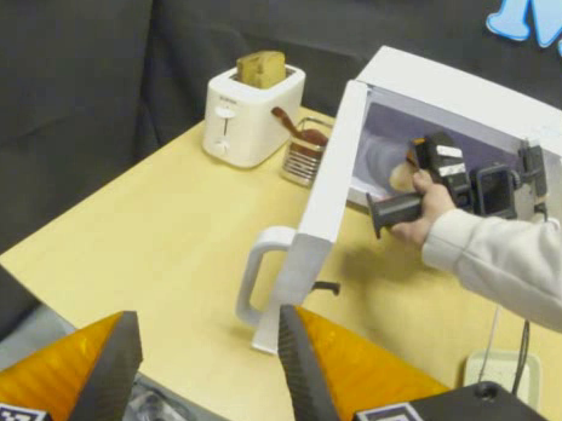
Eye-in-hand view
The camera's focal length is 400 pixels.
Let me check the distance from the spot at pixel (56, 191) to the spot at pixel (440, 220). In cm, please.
About 98.5 cm.
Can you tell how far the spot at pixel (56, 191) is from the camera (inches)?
It's 37.8 in away.
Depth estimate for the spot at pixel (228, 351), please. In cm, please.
The camera is 46.6 cm from the spot at pixel (228, 351).
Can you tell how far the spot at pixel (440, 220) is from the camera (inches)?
Close to 15.1 in.
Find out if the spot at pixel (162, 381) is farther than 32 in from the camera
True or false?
False
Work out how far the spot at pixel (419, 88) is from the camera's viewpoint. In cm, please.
I'd estimate 58.8 cm.
